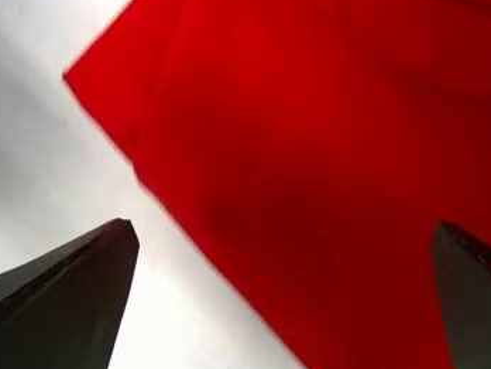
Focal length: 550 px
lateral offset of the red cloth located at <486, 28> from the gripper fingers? right by 57mm
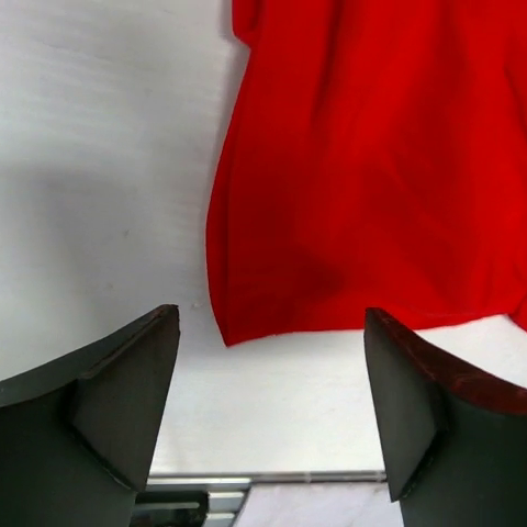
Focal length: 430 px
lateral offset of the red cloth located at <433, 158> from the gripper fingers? right by 57mm
